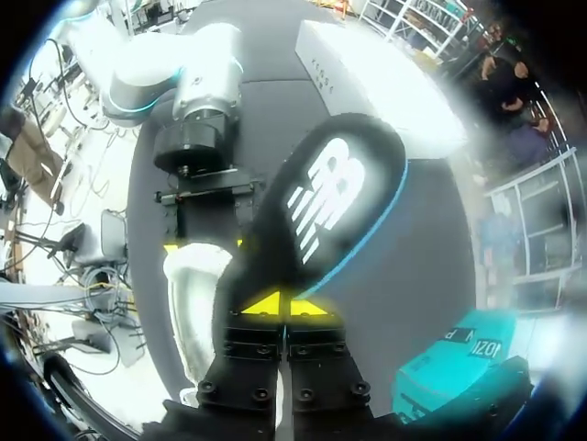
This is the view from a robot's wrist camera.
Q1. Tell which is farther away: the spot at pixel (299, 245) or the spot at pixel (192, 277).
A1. The spot at pixel (192, 277)

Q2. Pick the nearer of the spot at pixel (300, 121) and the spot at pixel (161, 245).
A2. The spot at pixel (161, 245)

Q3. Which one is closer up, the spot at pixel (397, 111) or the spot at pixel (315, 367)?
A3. The spot at pixel (315, 367)

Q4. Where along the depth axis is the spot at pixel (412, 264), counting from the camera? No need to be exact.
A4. Around 28 cm

